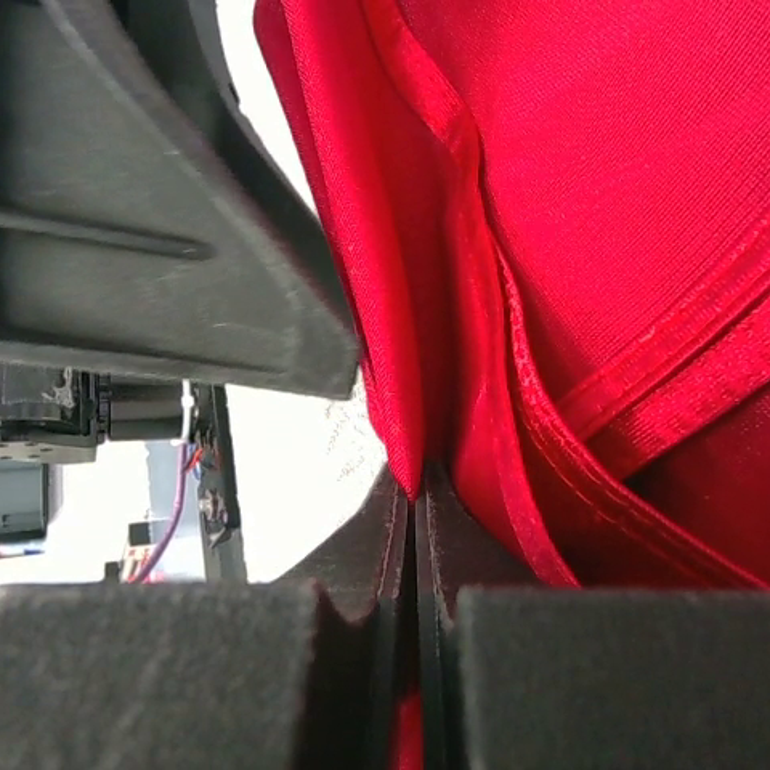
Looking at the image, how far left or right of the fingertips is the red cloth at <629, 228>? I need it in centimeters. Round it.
3 cm to the right.
